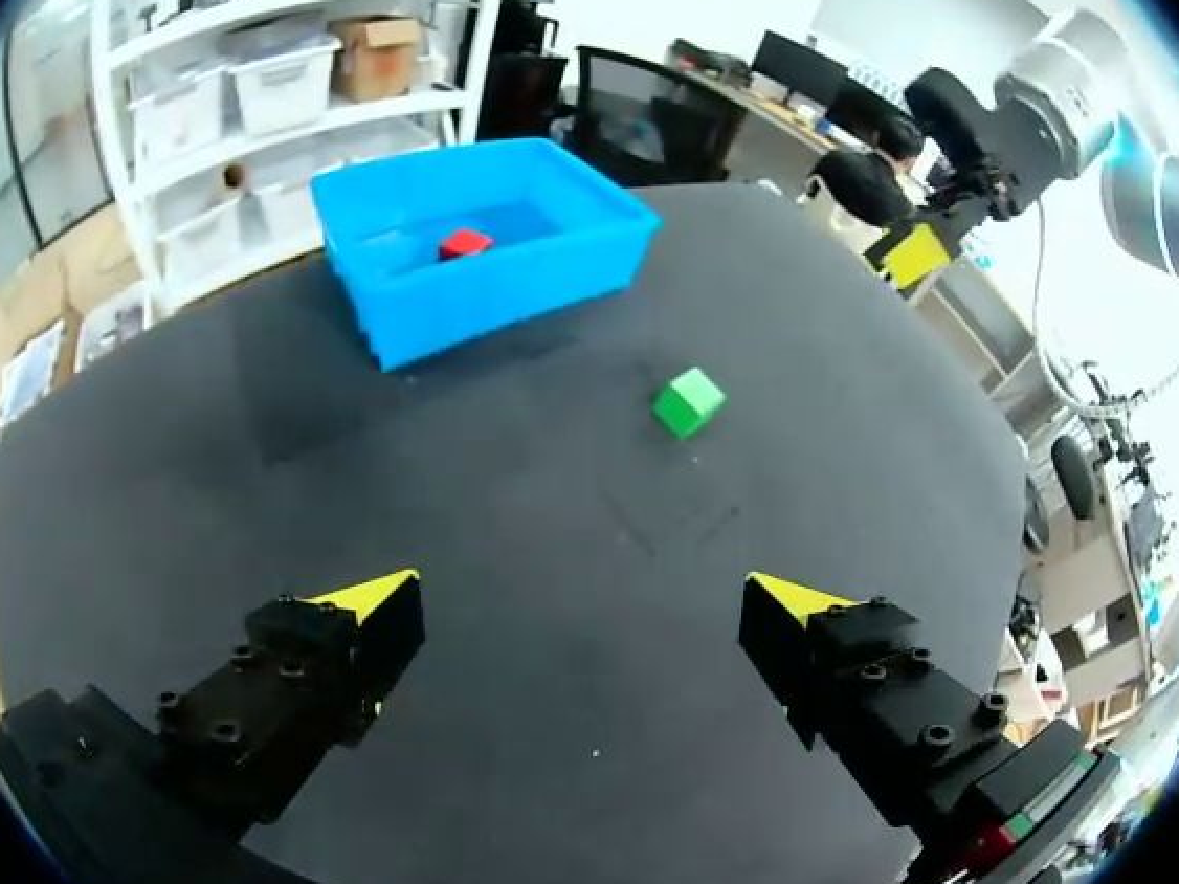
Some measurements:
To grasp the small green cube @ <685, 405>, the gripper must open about 43 mm.
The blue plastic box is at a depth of 277 mm.
